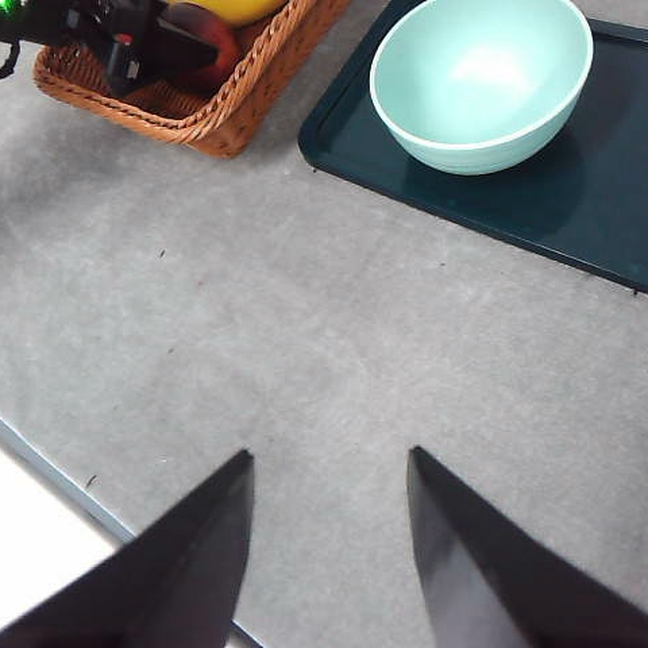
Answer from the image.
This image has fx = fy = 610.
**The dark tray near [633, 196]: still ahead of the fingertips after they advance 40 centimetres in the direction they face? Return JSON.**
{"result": false}

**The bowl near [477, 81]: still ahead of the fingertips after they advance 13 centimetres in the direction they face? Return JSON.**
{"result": true}

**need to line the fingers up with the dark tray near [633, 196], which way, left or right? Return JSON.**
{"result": "right"}

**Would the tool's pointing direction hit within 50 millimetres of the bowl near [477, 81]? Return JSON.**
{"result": false}

